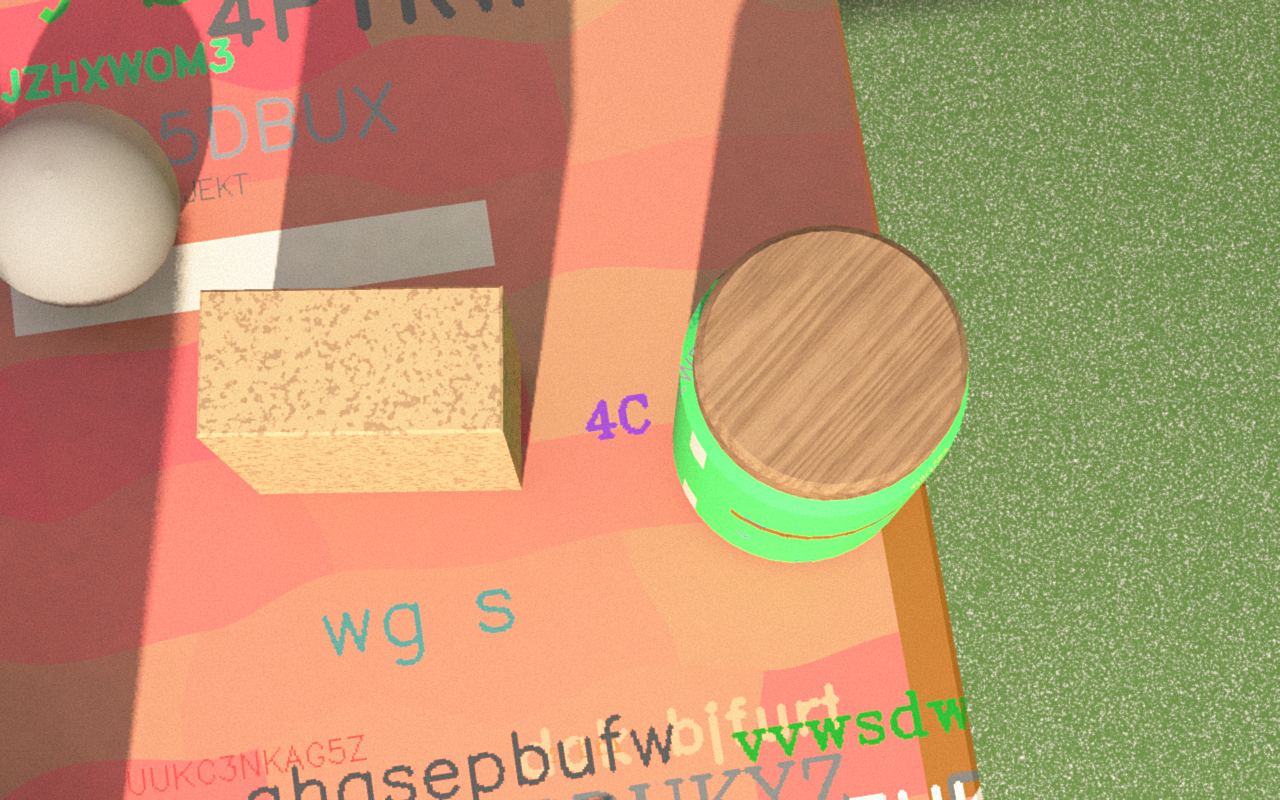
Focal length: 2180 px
Query: What's the straight distance from the jar at (817,391) over to the box at (361,388)? Measure in m.
Result: The distance is about 0.111 meters.
Query: Would you say the ball at (83,205) sits under 0.75 meters away from the camera? Write 1 for yes and 0 for no.
Result: 1
Query: Checking: how far is the jar at (817,391) from my camera right now? Measure in m.
Result: Maybe 0.503 meters.
Query: I'd like to know how much farther the spot at pixel (832,554) is than the spot at pixel (854,337) from where the camera is. Measure in m.
Result: I'd say 0.095 meters.
